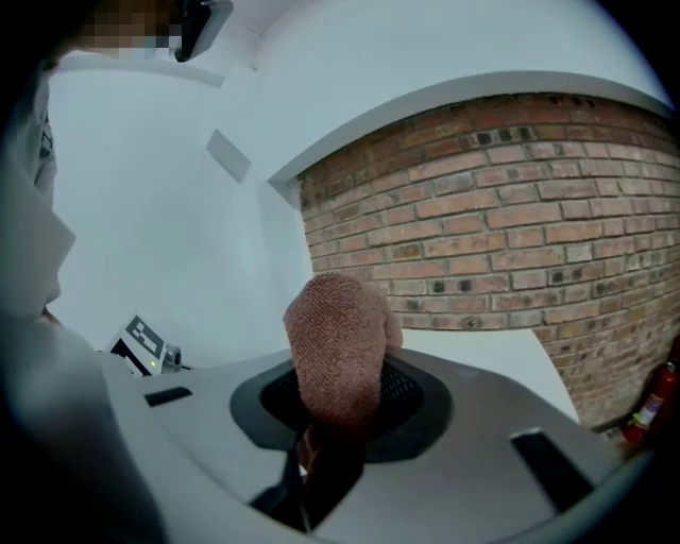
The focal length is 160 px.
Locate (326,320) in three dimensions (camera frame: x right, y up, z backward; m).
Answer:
(-0.005, -0.021, -0.063)

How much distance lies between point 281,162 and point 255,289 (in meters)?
0.51

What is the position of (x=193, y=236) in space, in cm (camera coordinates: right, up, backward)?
(-57.3, 12.5, -49.5)

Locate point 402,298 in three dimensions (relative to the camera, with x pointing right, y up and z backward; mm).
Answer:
(213, -102, -525)

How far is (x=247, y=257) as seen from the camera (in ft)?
1.93

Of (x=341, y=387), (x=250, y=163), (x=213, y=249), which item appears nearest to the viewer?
(x=341, y=387)

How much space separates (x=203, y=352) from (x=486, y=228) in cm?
94.5

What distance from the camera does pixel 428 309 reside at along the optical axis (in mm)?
477

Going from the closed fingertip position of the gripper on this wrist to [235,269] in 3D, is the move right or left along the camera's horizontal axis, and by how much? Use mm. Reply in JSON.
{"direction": "left", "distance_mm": 406}

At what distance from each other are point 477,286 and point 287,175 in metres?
0.82

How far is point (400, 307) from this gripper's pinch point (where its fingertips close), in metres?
0.49

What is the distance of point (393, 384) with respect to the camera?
65mm

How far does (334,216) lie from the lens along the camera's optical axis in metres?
0.63

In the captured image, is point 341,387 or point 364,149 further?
point 364,149

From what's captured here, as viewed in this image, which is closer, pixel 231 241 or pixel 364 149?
pixel 364 149

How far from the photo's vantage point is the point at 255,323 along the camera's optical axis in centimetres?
53.8

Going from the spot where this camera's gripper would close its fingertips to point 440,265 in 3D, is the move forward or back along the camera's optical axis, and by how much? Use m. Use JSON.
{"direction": "forward", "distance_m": 0.333}

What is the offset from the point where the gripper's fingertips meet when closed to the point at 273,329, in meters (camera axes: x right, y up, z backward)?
(-0.257, -0.192, -0.480)

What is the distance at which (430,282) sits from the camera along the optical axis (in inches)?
18.23

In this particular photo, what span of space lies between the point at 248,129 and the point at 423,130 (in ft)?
2.19

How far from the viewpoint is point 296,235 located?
724 millimetres

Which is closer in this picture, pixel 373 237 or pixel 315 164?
pixel 373 237

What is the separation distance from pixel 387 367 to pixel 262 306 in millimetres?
602

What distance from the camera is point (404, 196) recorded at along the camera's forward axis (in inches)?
18.43

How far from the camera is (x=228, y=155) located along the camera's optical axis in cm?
56.2

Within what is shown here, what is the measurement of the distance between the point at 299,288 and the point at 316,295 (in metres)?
0.66

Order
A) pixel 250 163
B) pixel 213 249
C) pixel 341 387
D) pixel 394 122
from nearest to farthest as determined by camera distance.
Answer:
pixel 341 387, pixel 394 122, pixel 213 249, pixel 250 163
